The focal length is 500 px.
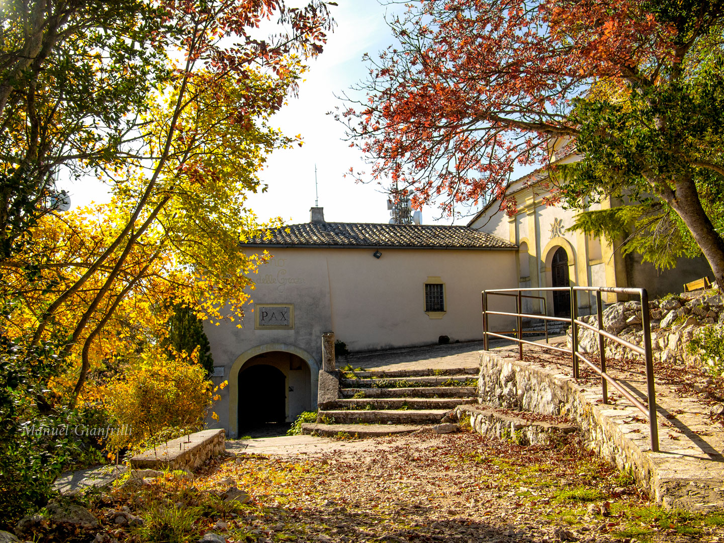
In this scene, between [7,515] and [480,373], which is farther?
[480,373]

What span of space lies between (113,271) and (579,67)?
5099 millimetres

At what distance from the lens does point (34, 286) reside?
4.04 meters

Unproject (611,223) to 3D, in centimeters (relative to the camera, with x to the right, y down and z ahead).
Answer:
(599, -115, 1196)

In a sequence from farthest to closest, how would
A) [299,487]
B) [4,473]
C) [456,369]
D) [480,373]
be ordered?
[456,369] → [480,373] → [299,487] → [4,473]

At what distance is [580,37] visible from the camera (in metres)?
5.27

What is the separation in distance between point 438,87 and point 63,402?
5.13m

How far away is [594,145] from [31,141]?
4.88 meters

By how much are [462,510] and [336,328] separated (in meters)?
13.2

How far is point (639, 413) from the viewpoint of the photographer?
3947mm

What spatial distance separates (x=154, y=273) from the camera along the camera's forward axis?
246 inches

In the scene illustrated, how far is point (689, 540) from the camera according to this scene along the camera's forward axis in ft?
7.60

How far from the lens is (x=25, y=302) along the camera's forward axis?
11.7ft

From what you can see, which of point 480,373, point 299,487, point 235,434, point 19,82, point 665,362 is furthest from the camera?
point 235,434

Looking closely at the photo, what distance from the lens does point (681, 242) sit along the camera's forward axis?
9727mm

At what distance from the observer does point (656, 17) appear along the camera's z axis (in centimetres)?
485

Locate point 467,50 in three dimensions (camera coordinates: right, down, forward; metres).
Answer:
(1.25, -2.62, 5.88)

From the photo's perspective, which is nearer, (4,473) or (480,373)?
(4,473)

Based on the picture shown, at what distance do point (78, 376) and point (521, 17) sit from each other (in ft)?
22.6

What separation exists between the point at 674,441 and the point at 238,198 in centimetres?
541

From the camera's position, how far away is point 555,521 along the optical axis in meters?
2.96

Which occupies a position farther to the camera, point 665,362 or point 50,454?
point 665,362

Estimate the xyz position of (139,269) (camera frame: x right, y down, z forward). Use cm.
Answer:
(-281, -3, 627)
